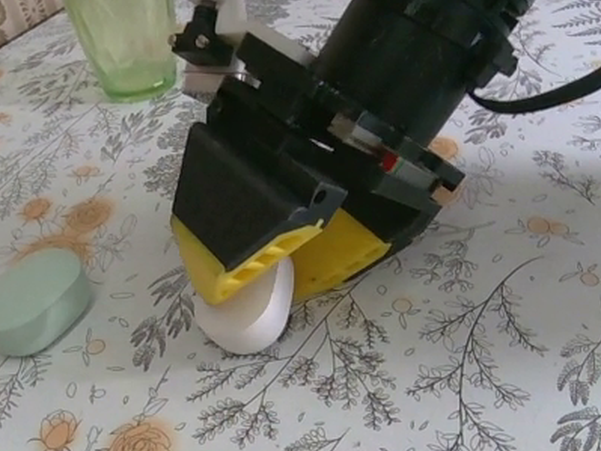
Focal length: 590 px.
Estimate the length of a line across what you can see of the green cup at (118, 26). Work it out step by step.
True size ≈ 7.2 cm
Edges: (78, 37), (173, 13)
Size in the image = √((173 - 78)² + (37 - 13)²) = 98 px
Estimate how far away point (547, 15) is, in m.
0.481
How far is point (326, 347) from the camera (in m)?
0.268
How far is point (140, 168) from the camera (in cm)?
39.5
